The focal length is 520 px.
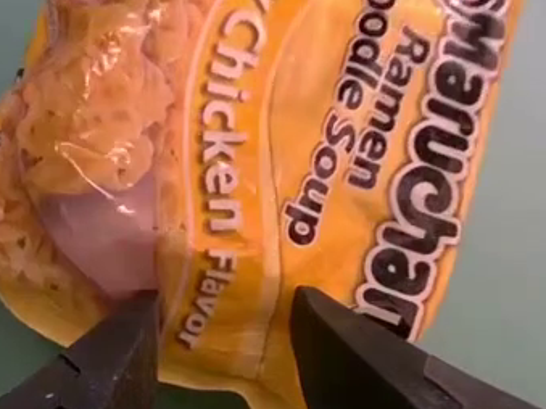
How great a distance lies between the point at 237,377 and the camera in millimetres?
108

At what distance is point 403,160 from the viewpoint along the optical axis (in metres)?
0.114

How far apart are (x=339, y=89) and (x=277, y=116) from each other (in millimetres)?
15

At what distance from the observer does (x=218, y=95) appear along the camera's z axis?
0.341 ft

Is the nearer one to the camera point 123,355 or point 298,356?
point 123,355

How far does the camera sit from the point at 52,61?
0.328 feet

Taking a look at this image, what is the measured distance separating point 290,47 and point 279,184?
0.094 feet

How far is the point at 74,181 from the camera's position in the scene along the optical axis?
9.4 cm

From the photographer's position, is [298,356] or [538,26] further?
[538,26]

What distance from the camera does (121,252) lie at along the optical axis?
0.097 meters

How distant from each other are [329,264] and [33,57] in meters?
0.078

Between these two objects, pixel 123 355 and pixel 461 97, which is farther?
pixel 461 97

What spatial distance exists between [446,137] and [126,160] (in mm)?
67

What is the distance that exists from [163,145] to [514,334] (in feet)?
0.367

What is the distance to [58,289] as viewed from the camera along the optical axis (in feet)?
0.319

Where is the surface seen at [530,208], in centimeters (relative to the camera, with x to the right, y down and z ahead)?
(8.2, 0.2, 18.3)

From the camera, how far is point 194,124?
0.102 m

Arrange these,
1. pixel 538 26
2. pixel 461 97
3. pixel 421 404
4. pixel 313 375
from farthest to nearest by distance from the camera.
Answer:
pixel 538 26 > pixel 461 97 > pixel 313 375 > pixel 421 404

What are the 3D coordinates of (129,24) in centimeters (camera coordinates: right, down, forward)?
(-2.8, -3.5, 10.1)

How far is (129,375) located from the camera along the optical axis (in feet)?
0.227

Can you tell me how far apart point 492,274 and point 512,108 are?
0.078 m

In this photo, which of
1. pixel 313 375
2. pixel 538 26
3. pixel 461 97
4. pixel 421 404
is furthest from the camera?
pixel 538 26

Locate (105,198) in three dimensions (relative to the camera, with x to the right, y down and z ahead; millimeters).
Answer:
(-32, -1, 95)
